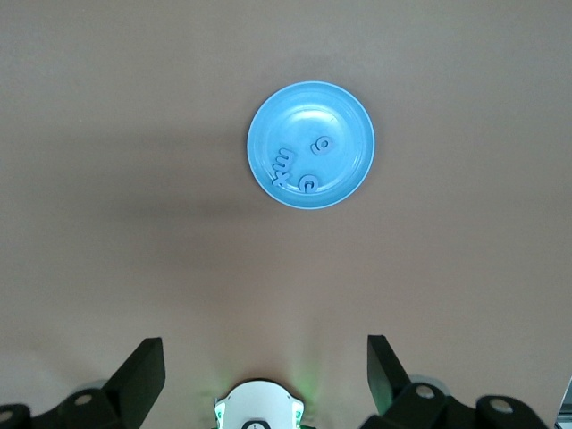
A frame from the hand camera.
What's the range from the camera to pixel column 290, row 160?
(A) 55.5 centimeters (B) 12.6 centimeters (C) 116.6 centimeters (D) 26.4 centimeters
A
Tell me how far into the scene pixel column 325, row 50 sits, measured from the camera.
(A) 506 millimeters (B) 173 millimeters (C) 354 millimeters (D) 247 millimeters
A
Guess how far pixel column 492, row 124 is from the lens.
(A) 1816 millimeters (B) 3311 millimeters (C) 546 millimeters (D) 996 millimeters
C
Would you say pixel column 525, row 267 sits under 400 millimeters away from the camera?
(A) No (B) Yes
A
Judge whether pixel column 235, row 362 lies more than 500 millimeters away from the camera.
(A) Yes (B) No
A
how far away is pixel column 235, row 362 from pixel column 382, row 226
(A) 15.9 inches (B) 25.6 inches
A
